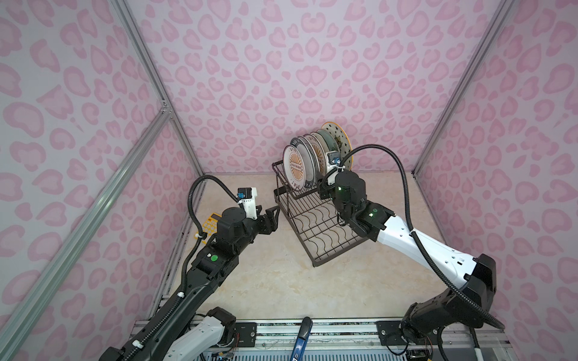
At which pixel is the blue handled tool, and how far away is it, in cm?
(306, 324), 71.8 cm
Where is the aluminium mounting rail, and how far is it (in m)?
(329, 339), 0.743 m
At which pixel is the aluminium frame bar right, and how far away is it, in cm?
(499, 18), 71.9 cm
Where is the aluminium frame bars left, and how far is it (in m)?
(71, 246), 0.532 m
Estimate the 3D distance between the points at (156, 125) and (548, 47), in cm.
125.1
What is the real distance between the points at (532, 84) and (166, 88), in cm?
124.8
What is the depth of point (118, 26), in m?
0.71
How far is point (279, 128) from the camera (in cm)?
106.5
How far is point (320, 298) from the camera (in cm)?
82.5
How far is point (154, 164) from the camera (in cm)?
89.1
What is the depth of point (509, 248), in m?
0.73
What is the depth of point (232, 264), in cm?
52.8
